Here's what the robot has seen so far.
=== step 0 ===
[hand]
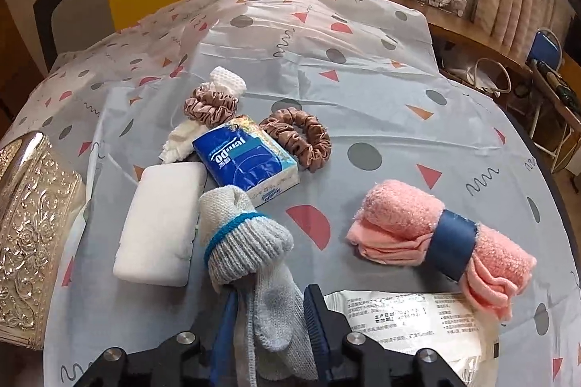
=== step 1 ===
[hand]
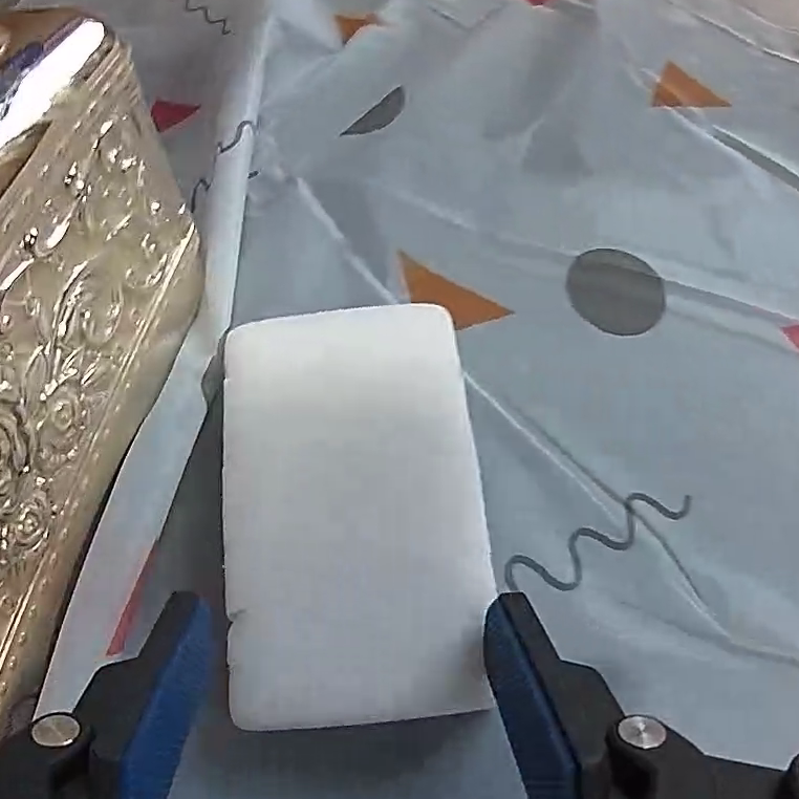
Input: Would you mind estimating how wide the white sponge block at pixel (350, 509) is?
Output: 2.2 inches
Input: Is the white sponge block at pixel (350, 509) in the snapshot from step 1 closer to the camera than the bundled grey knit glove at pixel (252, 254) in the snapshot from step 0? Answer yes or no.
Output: no
